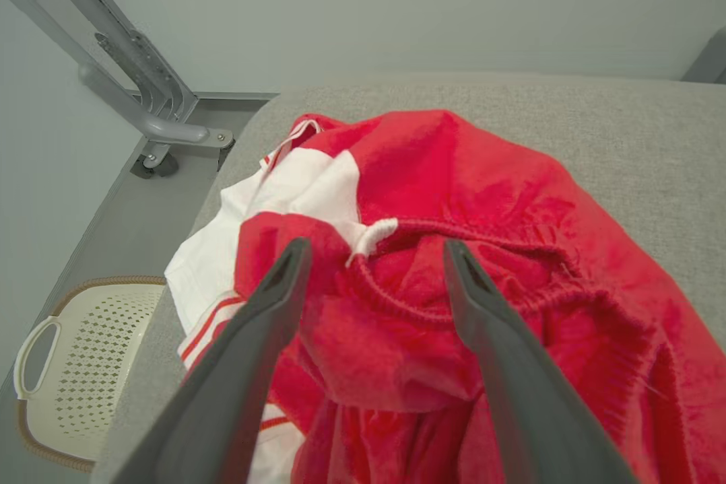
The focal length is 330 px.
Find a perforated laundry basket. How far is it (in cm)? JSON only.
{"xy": [102, 314], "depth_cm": 55.7}
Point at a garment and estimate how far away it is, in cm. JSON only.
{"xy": [389, 183], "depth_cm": 13.7}
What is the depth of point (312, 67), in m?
0.64
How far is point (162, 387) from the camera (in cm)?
20.3
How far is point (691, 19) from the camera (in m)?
0.40
